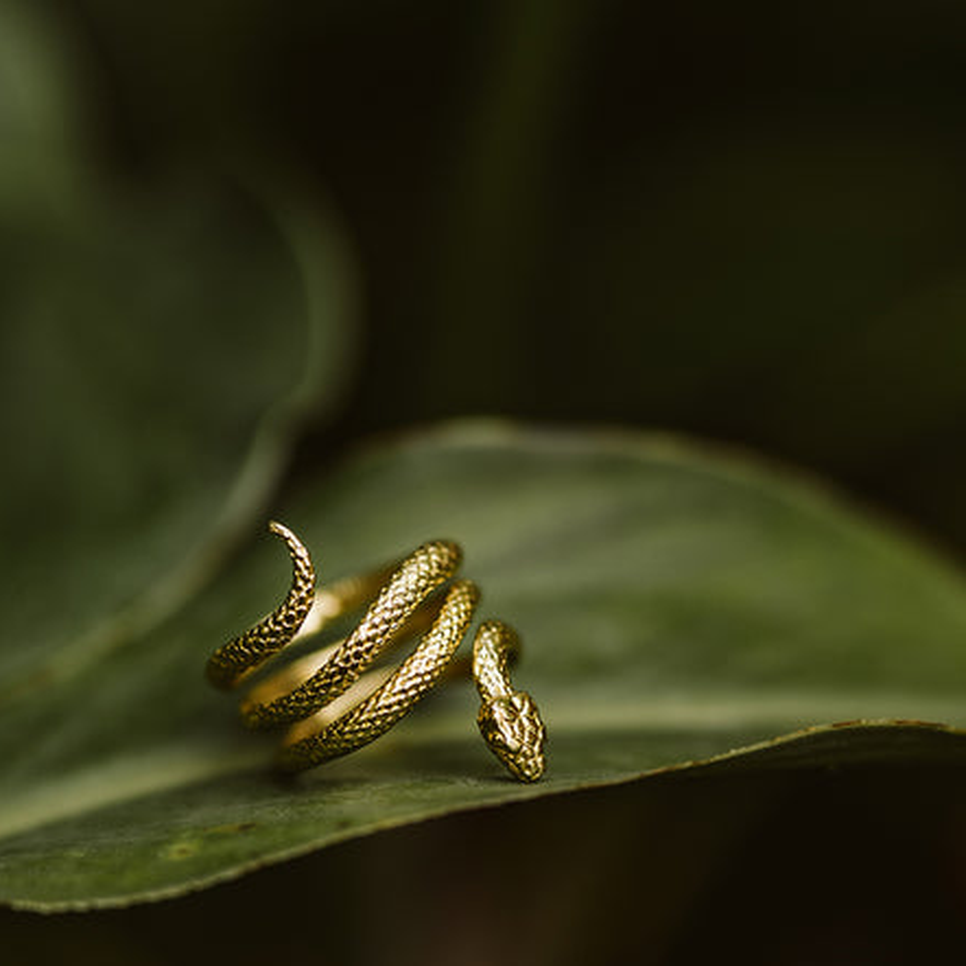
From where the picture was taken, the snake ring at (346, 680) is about 170 mm away.
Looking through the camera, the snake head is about 159 mm away.
